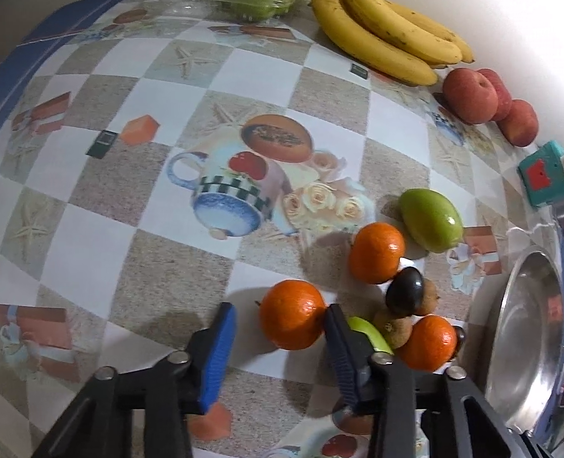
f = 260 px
The small orange at pixel (x=292, y=314) sits 0.115 m from the camera.
The 3D distance between the point at (x=142, y=90) and the point at (x=404, y=386) comes to 0.255 m.
The distance from the small orange at pixel (x=292, y=314) to the point at (x=305, y=130) is 0.137 m.
Along the optical axis, the point at (x=264, y=46) is offset behind the point at (x=142, y=90) by 0.036 m.
